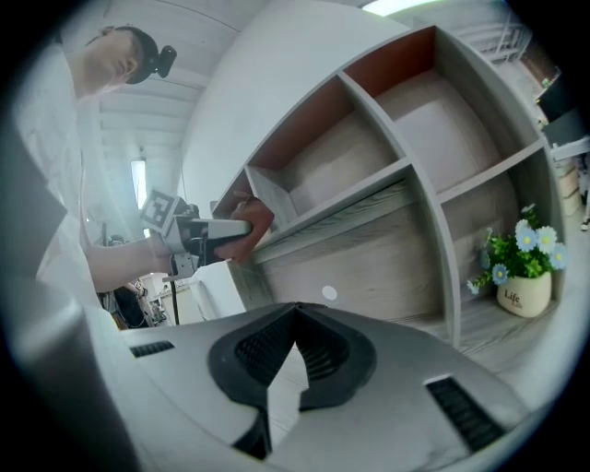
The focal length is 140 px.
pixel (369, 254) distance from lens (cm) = 33.0
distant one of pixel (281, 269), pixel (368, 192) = pixel (281, 269)
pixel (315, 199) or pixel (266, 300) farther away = pixel (266, 300)
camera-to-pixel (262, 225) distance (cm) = 26.3
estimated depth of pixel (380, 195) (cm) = 28.1
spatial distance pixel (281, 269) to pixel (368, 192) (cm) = 41.0
